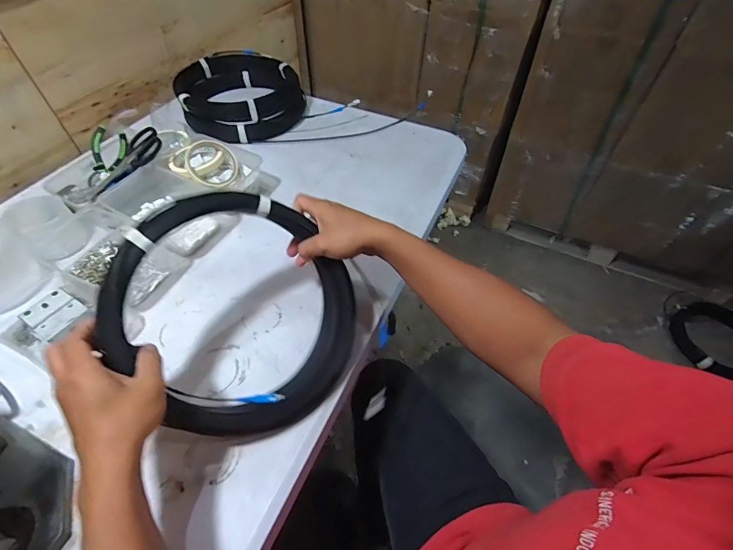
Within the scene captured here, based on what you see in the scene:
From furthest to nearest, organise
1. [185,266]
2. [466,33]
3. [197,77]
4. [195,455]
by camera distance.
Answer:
[466,33] → [197,77] → [185,266] → [195,455]

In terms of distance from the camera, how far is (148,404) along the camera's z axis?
0.342 m

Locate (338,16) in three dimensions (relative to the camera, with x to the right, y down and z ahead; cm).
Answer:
(-10.2, -95.8, 135.1)

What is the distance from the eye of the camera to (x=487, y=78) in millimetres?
1240

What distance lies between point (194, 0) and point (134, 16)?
8.33 inches

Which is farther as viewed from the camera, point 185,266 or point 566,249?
point 566,249

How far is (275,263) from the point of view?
0.611 meters

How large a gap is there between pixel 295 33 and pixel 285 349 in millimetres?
1418

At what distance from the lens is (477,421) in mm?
1174

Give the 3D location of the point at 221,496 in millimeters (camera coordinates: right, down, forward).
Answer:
(-162, 247, 408)

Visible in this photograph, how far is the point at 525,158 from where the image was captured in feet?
4.498

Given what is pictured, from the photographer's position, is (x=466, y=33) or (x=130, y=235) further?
(x=466, y=33)

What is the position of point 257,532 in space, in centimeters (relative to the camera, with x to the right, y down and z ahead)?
(-11.5, 27.0, 38.3)

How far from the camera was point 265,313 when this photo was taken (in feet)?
1.846

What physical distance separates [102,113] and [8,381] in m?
0.705

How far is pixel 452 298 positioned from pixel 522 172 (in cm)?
118.6

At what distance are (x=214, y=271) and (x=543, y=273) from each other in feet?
4.387

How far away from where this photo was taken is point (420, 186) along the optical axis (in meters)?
0.749

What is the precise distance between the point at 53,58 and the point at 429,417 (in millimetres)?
1070

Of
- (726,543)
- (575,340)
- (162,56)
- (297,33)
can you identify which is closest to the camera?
(726,543)

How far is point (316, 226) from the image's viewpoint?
0.476m

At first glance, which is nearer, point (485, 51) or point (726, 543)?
point (726, 543)

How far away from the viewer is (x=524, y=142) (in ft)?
4.419
